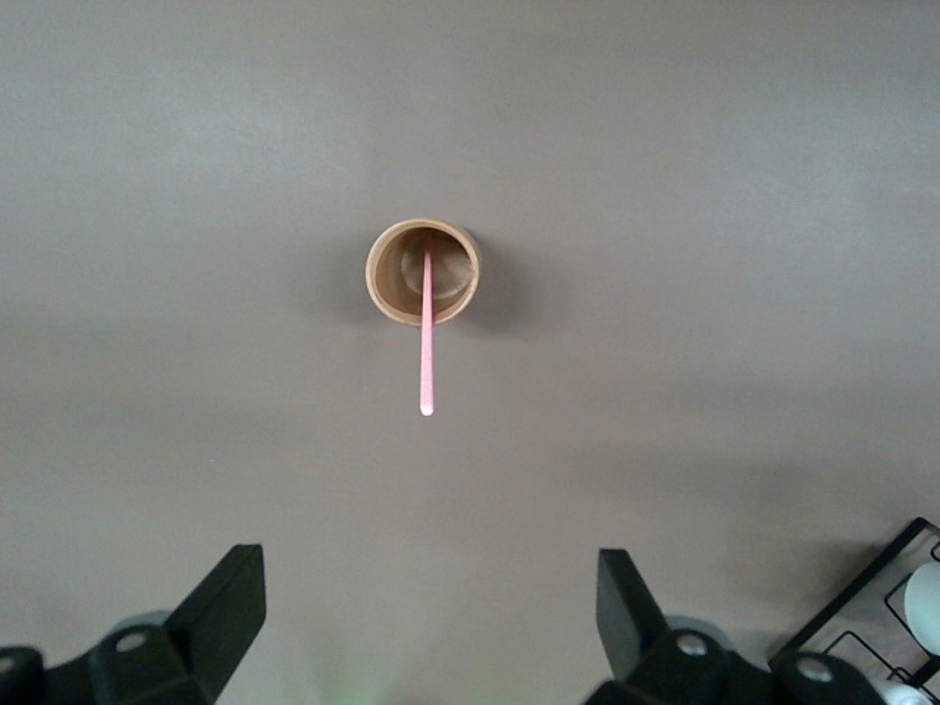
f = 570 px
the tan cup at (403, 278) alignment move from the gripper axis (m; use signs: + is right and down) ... -0.05, -0.09
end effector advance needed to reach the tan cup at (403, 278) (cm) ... 37
